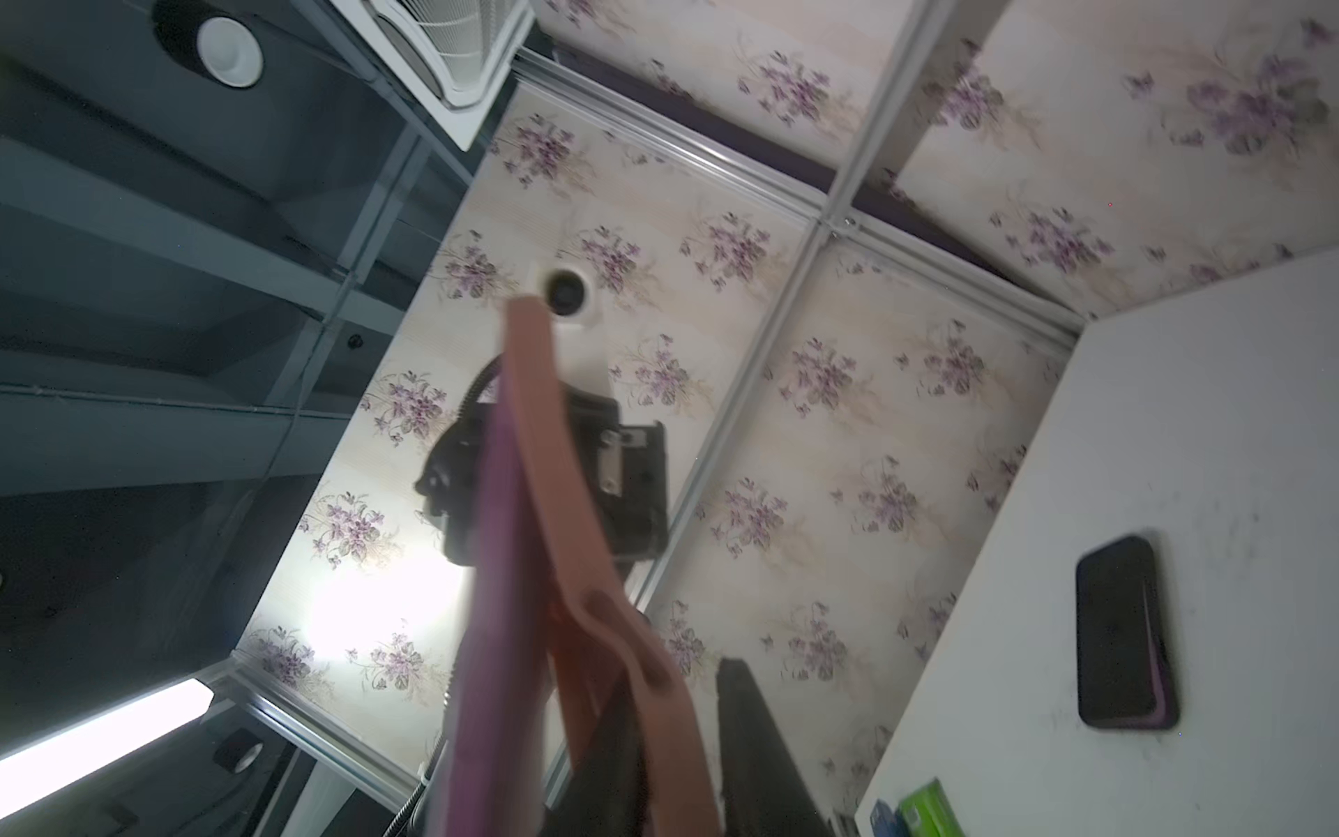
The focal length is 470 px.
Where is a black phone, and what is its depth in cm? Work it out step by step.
Pixel: (1127, 692)
Endpoints: (1103, 546), (1131, 728)
Size in the image = √((1131 - 1103)² + (728 - 546)²) = 184 px
Physical size ≈ 14.8 cm
Distance = focal length · physical size / size in the image = 470 · 14.8 / 184 = 37.8 cm
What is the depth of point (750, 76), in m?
0.643
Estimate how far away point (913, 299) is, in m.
0.723
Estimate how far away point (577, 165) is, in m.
0.772
